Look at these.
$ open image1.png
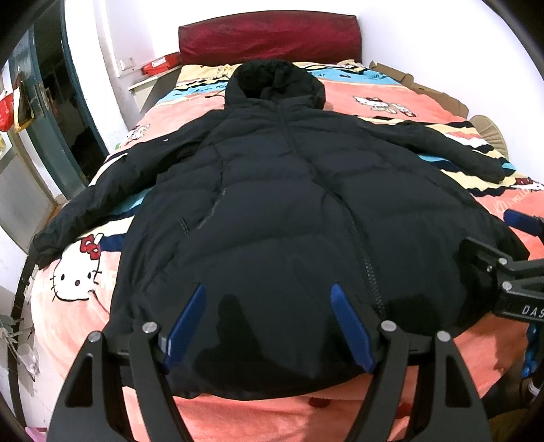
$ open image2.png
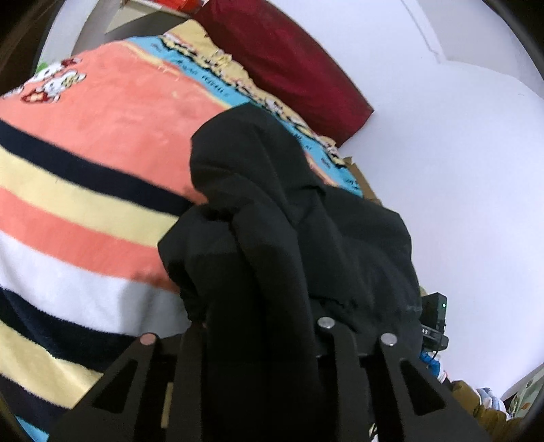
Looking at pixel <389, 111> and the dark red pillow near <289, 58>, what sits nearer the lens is the dark red pillow near <289, 58>.
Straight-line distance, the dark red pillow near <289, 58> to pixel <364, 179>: 92.5 cm.
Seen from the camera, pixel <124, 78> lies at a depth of 26.5 cm.
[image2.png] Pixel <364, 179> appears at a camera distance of 127.0 cm.
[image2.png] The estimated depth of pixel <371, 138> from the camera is 131.9 cm.
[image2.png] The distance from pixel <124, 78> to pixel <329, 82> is 126.7 cm.
